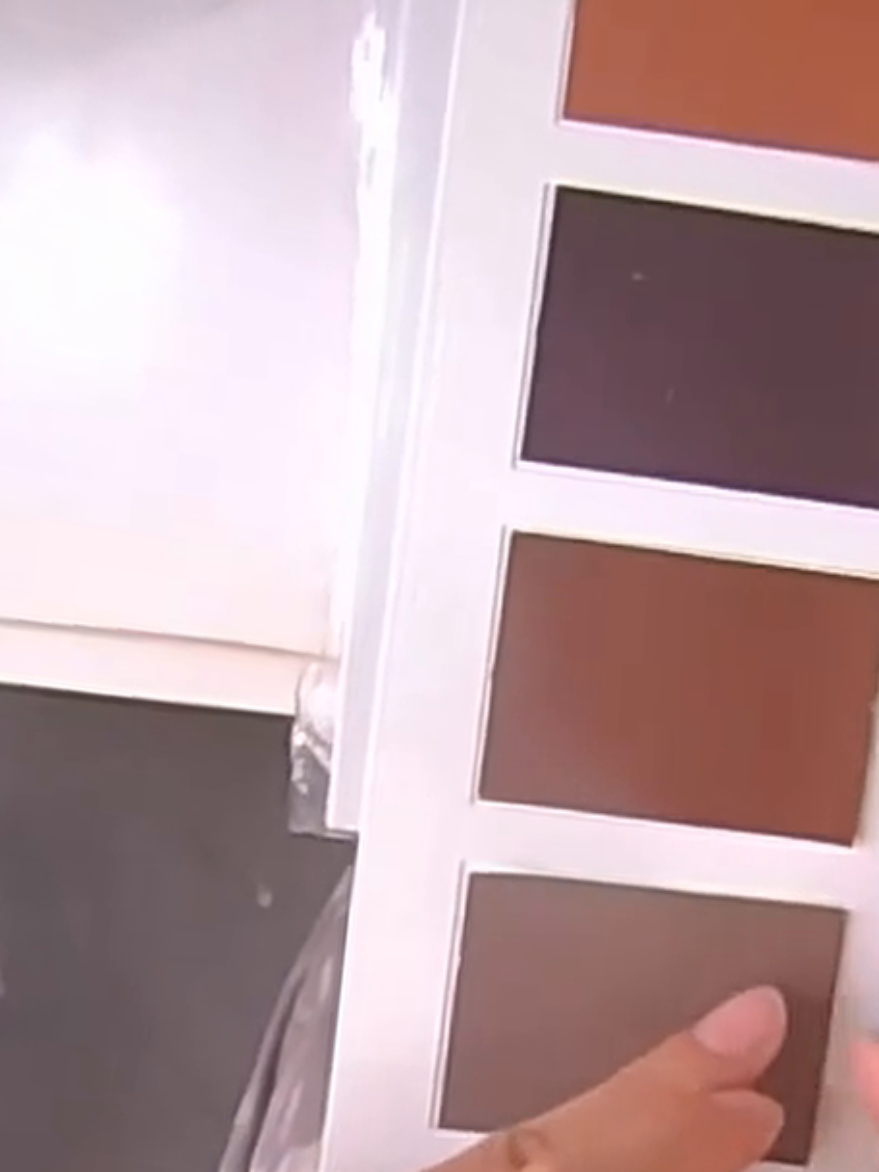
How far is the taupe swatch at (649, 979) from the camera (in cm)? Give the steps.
Opposite edges: (450, 1004), (828, 1045)
True size ~ 6.9 cm
Apparent size = sqrt((828 - 450)**2 + (1045 - 1004)**2) = 380 px
Focal length ~ 1530 px
Distance = focal length * true size / apparent size = 1530 * 6.9 / 380 = 27.8 cm
